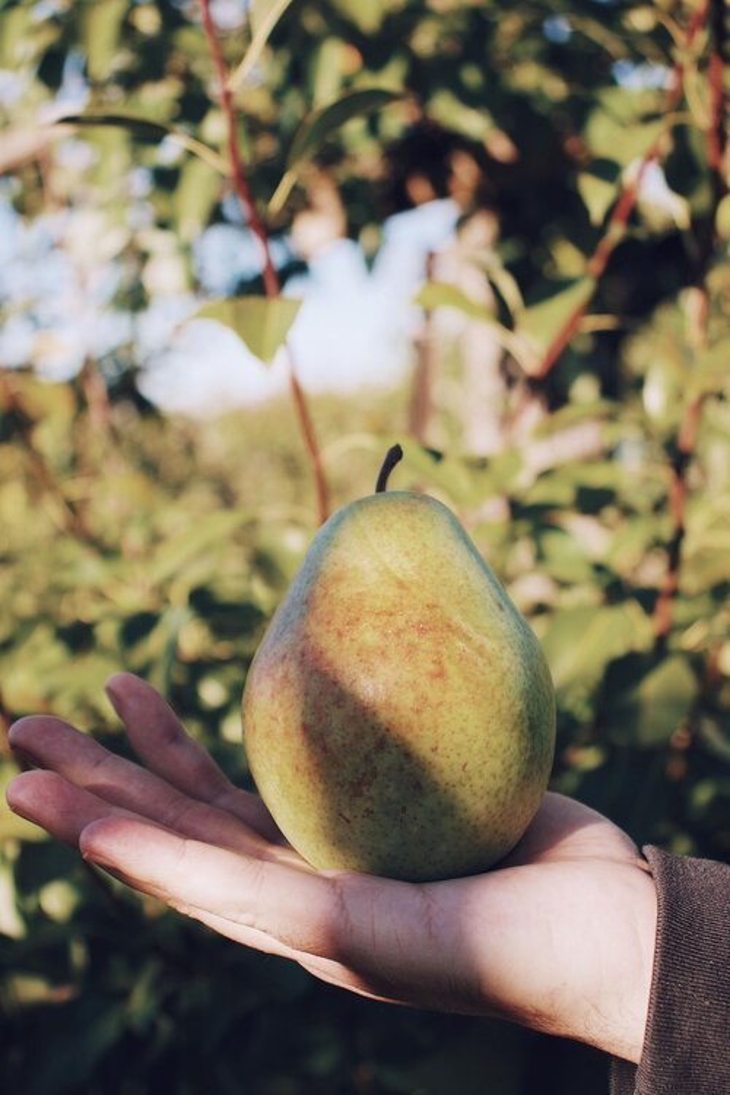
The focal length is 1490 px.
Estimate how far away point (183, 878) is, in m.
0.369
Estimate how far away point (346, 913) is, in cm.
37.3
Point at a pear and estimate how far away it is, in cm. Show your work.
Location: (400, 698)
Opposite edges: (389, 453), (412, 879)
Size in pixels = sqrt((412 - 389)^2 + (879 - 453)^2) = 427 px
True size: about 11.3 cm
Distance from the camera = focal length * true size / size in pixels = 1490 * 11.3 / 427 = 39.4 cm
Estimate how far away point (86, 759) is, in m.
0.426
